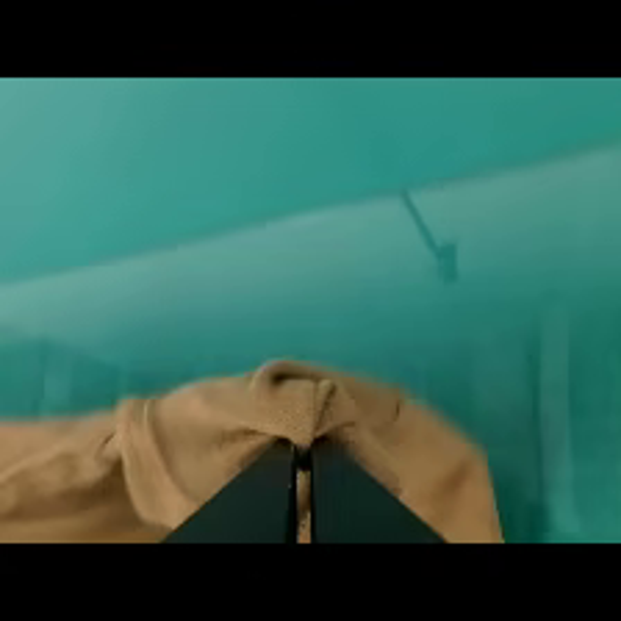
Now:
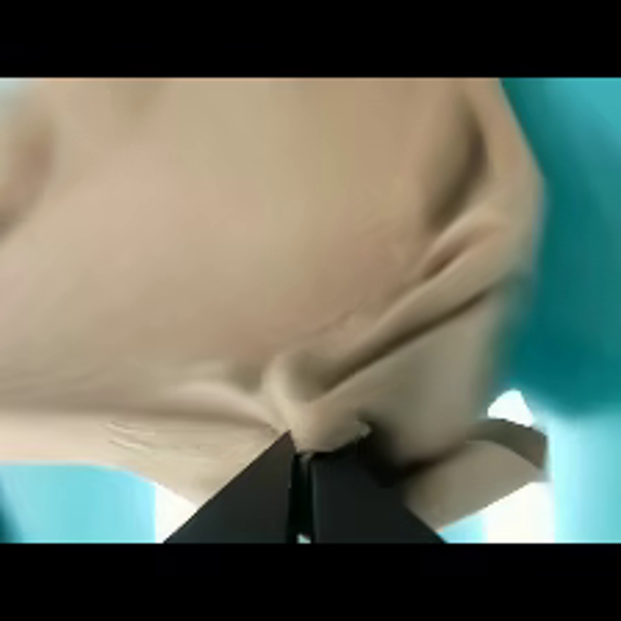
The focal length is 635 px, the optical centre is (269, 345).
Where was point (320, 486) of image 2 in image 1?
on the gripper
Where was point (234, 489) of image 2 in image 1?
on the gripper
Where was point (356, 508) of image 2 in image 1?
on the gripper
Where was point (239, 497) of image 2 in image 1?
on the gripper
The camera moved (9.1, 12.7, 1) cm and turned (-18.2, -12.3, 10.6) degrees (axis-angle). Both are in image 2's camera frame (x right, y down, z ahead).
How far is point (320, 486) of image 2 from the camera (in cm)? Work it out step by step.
Match in image 1: it moves with the camera, so can't triangulate
Estimated depth ≈ 15.8 cm
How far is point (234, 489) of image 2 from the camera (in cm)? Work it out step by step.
Match in image 1: it moves with the camera, so can't triangulate
Estimated depth ≈ 15.2 cm
